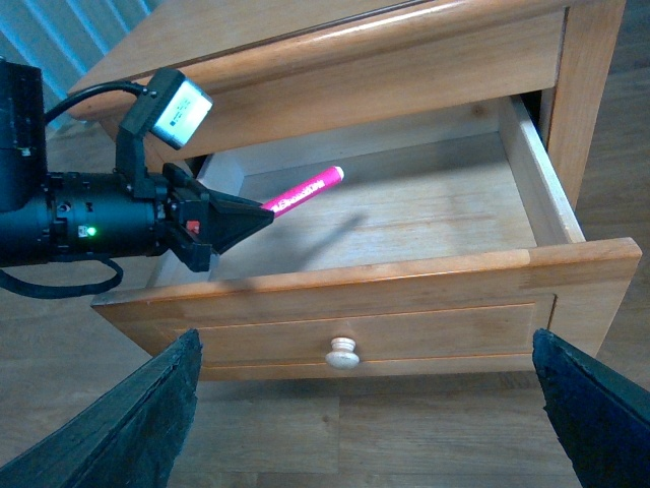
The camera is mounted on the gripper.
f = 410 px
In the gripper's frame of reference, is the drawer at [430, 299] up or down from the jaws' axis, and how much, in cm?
The up/down move of the end effector in its own frame that lines it up with the drawer at [430, 299] is 8.8 centimetres down.

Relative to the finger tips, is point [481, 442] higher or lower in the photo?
In the photo, point [481, 442] appears lower than the finger tips.

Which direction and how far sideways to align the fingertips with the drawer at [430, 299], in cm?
Compared with the fingertips, the drawer at [430, 299] sits off to the side by 5.8 centimetres right.

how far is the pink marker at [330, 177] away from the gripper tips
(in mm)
Right now, the pink marker at [330, 177] is 268 millimetres from the gripper tips.

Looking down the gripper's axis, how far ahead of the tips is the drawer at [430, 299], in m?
Projected onto the approach axis, the distance from the fingertips to the drawer at [430, 299] comes to 0.133 metres.

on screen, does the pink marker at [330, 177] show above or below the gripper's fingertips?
The pink marker at [330, 177] appears above the gripper's fingertips in the camera image.

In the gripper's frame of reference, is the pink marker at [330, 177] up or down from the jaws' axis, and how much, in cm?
The up/down move of the end effector in its own frame that lines it up with the pink marker at [330, 177] is 5.4 centimetres down.

